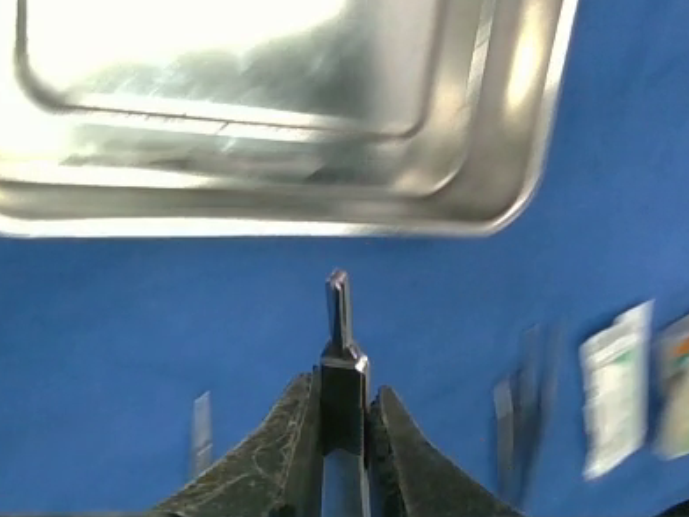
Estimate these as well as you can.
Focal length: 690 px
[INFO] measured depth of pixel (417, 194): 0.33 m.
[INFO] the steel tray near (225, 217) depth estimate: 0.24 m.
[INFO] shallower of pixel (589, 505) and pixel (239, 305): Pixel (239, 305).
